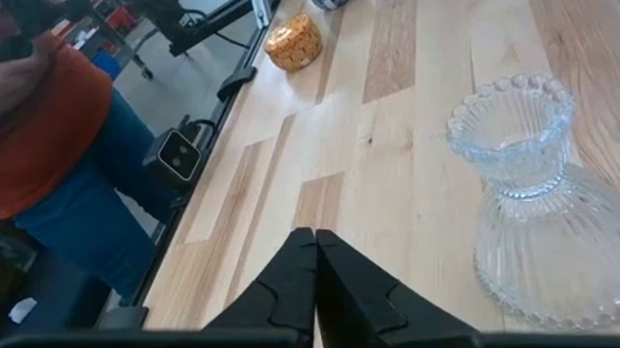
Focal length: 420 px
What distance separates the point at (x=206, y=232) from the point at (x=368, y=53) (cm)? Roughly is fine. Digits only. 23
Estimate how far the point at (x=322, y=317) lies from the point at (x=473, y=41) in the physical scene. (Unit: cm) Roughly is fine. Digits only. 31
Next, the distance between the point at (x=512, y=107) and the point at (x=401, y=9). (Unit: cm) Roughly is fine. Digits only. 33
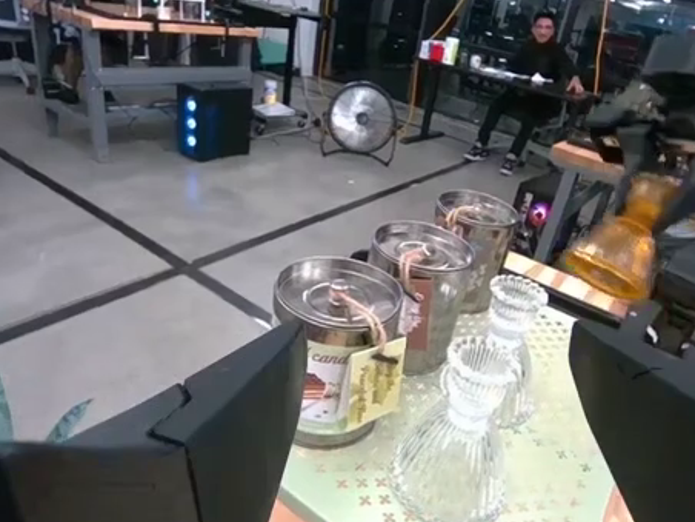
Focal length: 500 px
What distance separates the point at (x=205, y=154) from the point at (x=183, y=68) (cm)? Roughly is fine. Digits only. 60
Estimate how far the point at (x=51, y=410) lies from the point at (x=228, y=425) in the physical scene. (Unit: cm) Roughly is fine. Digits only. 179
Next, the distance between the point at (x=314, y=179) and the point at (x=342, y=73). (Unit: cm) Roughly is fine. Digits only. 190
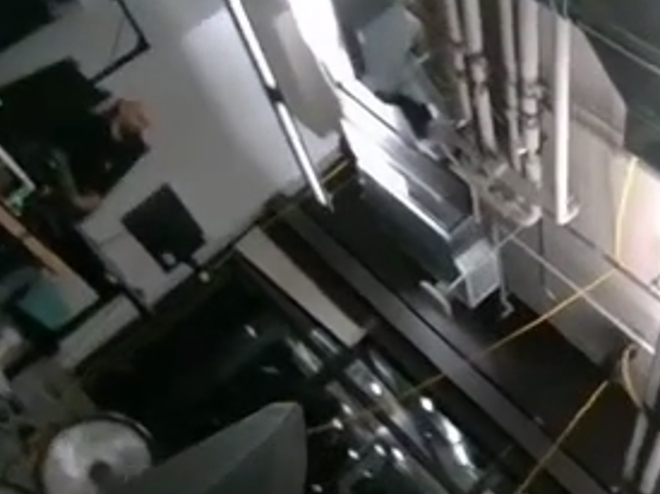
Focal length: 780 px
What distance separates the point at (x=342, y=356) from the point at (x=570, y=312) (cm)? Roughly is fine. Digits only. 158
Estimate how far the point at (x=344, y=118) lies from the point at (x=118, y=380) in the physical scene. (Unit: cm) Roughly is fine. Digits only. 231
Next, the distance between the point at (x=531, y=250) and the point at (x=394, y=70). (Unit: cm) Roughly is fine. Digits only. 138
